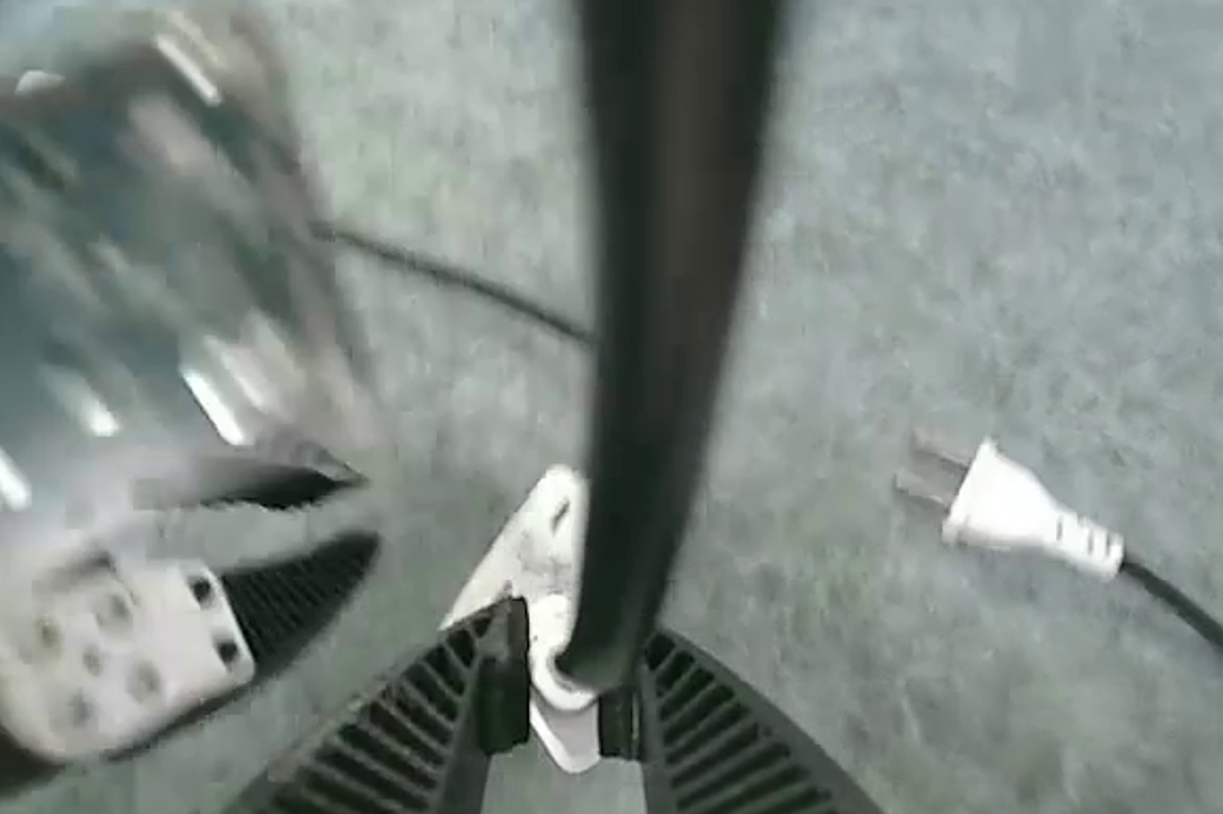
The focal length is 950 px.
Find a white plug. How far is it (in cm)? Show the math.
Position in the image: (1000, 509)
Edge pixels: (985, 548), (1037, 478)
Size in the image = sqrt((1037 - 985)^2 + (548 - 478)^2) = 87 px
True size: about 2.1 cm
Depth = focal length * true size / size in the image = 950 * 2.1 / 87 = 22.9 cm
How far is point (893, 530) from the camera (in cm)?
23.3
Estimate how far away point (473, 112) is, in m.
0.27
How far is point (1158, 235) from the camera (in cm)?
26.0
